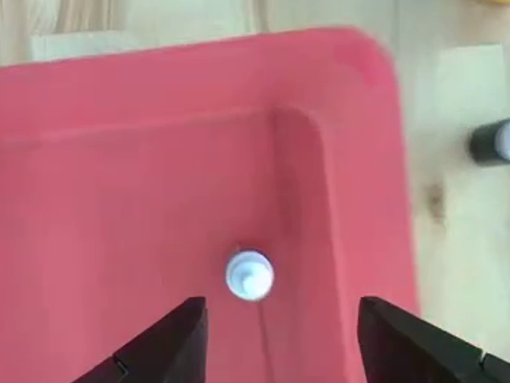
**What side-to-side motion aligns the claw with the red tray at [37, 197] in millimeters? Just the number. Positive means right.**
-103

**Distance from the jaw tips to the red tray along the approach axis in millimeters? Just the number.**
96

